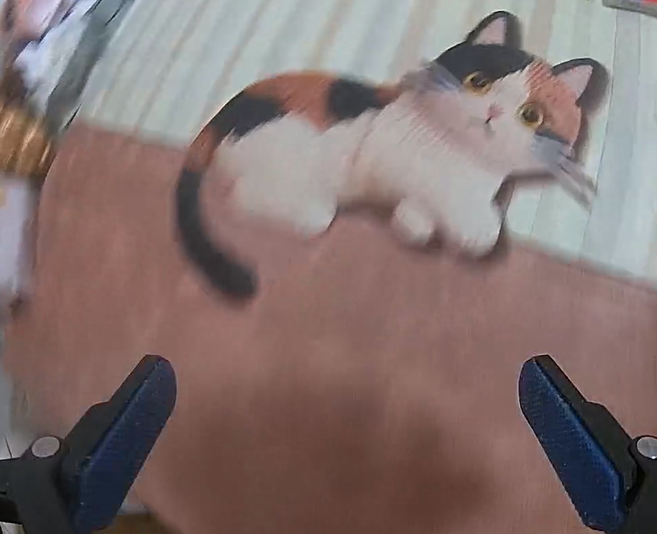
- Give a pixel on a printed cat, and its distance along the optical axis in cm.
- (396, 143), 24.2 cm
- what depth is pixel (499, 525) at
Tell me briefly.
- The depth of pixel (499, 525) is 17.8 cm.
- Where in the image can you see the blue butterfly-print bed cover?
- No blue butterfly-print bed cover in view, so I can't say.
